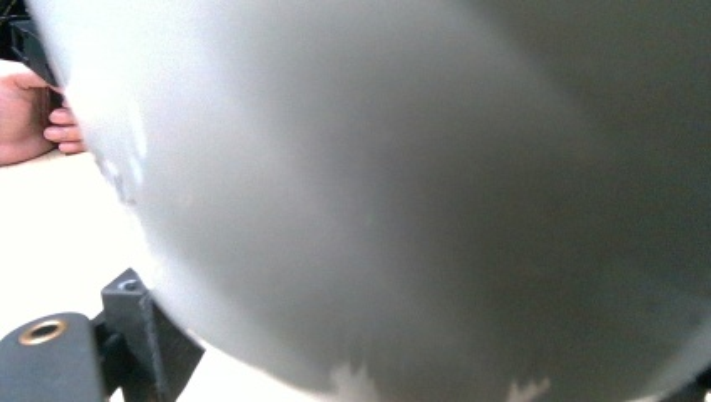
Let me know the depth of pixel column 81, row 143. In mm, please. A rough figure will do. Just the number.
353

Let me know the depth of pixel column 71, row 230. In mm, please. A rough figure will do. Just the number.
264

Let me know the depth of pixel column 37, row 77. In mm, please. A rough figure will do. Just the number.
305

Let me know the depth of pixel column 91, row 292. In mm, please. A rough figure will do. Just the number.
219

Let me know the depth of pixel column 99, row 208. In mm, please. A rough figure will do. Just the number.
287

